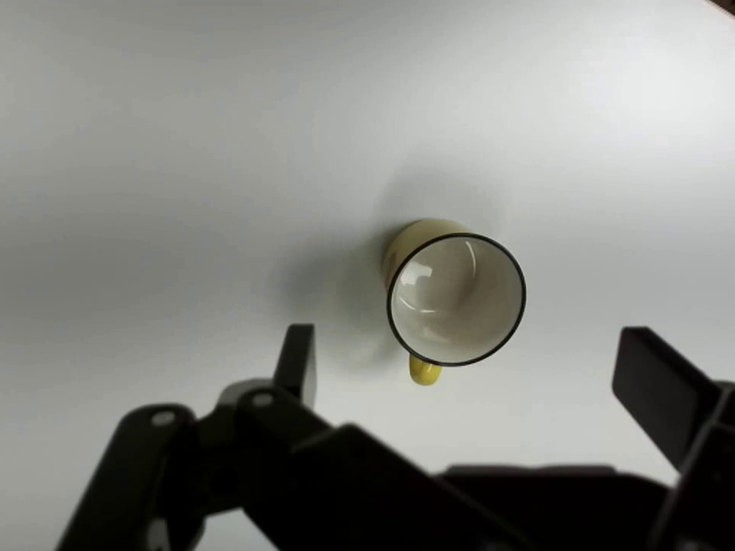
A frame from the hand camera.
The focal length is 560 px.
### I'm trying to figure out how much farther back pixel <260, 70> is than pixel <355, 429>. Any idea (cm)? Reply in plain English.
Approximately 30.6 cm.

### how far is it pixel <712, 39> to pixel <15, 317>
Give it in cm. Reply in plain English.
57.8 cm

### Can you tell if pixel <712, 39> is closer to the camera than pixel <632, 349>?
No

